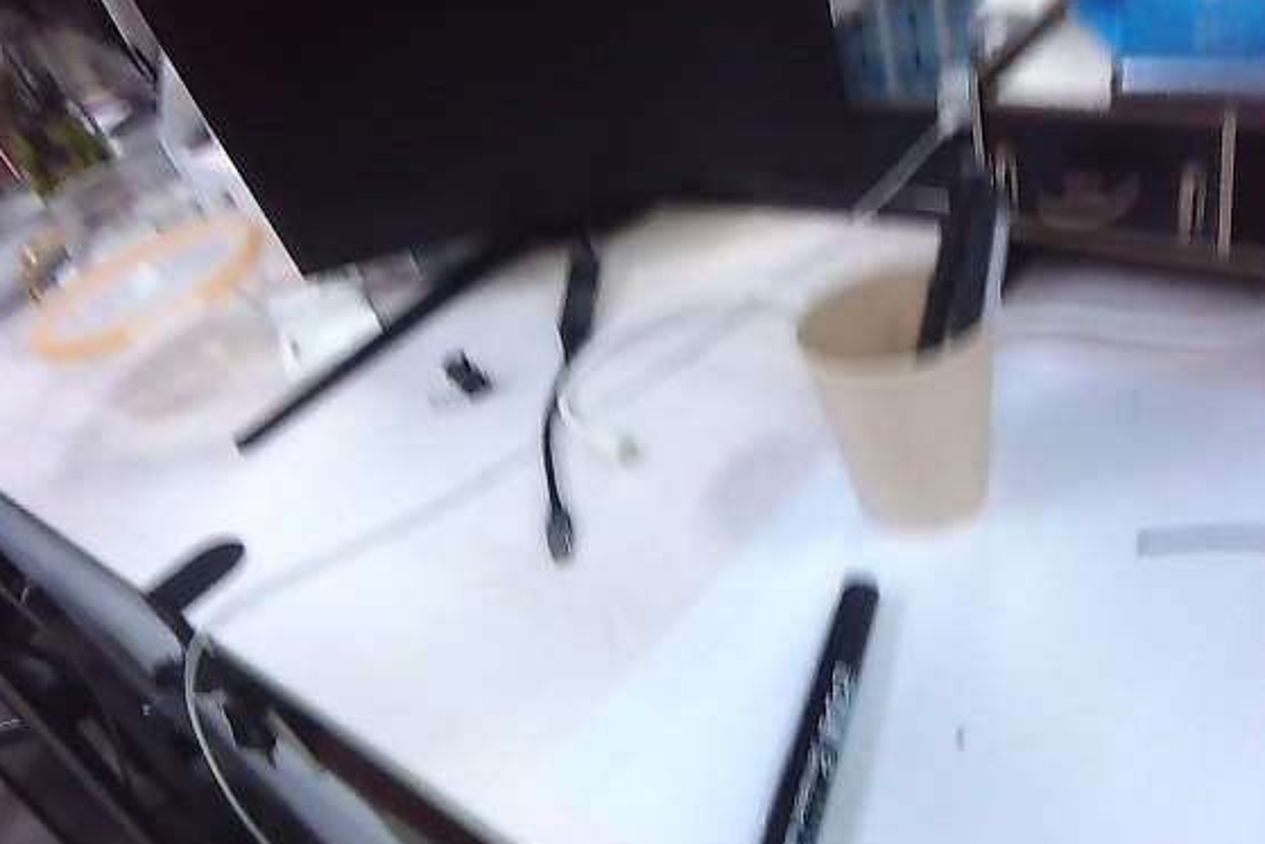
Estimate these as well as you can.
Which way should a wrist camera swing, left or right, to re-center its view from the beige paper cup at (908, 412) to the dark monitor at (401, 102)?
left
A scanner reads this picture one horizontal line at a time, beginning with the top line. Which of the beige paper cup at (908, 412) or the dark monitor at (401, 102) does it reach first?
the dark monitor
Which is horizontally closer to the left edge of the image, the beige paper cup at (908, 412) or the dark monitor at (401, 102)?
the dark monitor
Is it true that the beige paper cup at (908, 412) is closer to the camera than the dark monitor at (401, 102)?
yes
Suppose a person claims the beige paper cup at (908, 412) is closer to the lens than the dark monitor at (401, 102). Is that person wrong or right?
right
